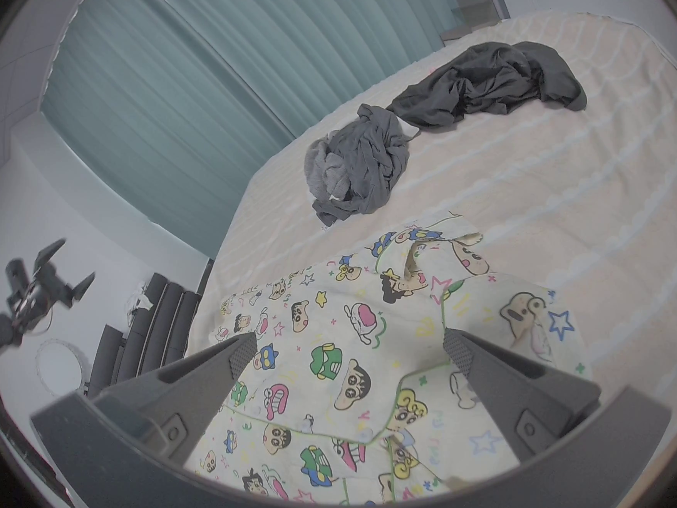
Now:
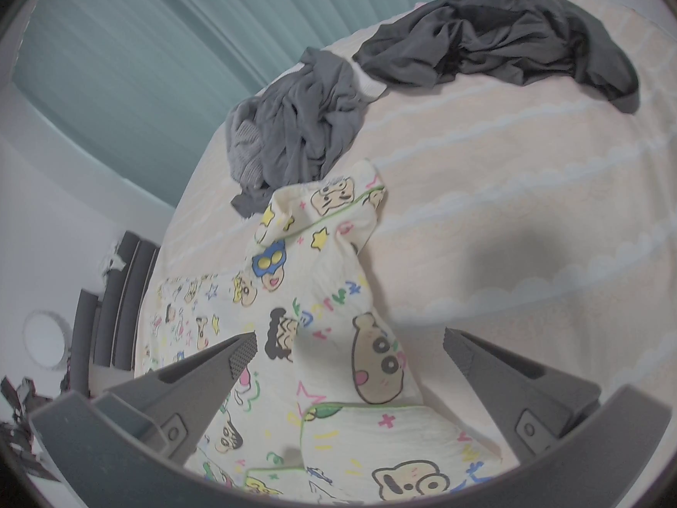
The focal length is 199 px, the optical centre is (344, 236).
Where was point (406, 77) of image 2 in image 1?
[434, 121]
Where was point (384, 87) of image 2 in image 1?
[417, 129]
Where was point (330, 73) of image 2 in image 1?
[385, 121]
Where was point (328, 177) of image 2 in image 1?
[397, 188]
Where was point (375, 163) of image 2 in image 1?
[428, 174]
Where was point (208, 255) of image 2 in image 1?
[289, 261]
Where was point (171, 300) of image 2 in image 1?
[244, 308]
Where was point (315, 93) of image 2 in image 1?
[380, 134]
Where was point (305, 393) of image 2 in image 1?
[439, 282]
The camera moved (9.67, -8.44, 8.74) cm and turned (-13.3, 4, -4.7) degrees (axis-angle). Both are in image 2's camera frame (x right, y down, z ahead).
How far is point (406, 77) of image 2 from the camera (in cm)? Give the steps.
Same point in image 1: (434, 121)
Lens distortion: too large to triangulate
Depth ≈ 20.3 cm
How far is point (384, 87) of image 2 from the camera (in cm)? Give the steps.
Same point in image 1: (417, 129)
Lens distortion: too large to triangulate
Depth ≈ 24.6 cm
